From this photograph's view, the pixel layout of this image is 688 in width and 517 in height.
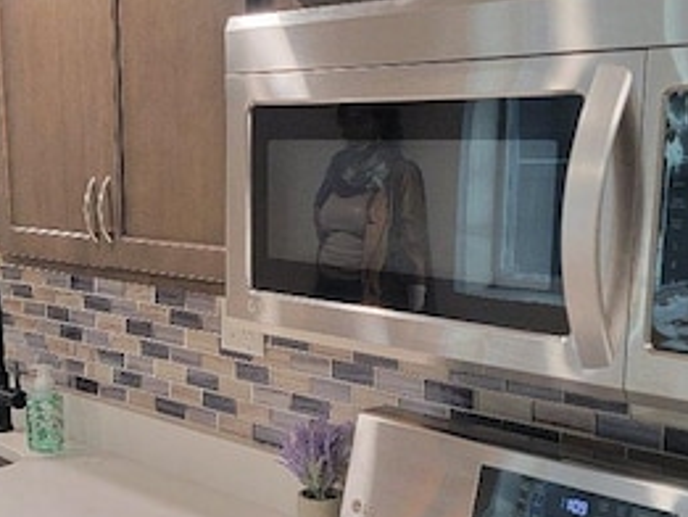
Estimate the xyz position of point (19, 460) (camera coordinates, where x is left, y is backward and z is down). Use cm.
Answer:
(68, -225, 42)

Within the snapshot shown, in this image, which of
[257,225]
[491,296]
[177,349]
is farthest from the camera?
[177,349]

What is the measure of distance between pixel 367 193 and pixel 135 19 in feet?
2.01

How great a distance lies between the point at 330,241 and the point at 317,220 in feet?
0.11

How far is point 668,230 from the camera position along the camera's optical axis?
1.05 m

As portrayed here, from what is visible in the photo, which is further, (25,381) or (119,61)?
(25,381)

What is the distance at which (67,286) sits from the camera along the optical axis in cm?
245

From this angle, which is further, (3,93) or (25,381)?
(25,381)

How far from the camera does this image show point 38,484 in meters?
2.08

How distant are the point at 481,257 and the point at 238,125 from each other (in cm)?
40

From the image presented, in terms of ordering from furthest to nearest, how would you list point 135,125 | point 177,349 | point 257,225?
point 177,349, point 135,125, point 257,225

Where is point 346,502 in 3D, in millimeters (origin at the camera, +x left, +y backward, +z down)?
(-3, -1645, 367)

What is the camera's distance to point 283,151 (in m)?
1.40

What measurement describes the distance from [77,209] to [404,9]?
84cm

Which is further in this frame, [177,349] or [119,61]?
[177,349]

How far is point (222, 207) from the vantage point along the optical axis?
163cm

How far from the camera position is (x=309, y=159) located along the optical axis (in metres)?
1.37

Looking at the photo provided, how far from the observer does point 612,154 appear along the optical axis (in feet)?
3.43

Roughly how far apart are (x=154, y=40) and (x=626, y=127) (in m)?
0.87

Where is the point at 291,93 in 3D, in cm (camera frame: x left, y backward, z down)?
(7, -136, -20)

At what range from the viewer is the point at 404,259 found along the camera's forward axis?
4.21 feet

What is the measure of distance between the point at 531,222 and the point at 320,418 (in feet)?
2.79

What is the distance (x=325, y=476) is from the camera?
178 cm
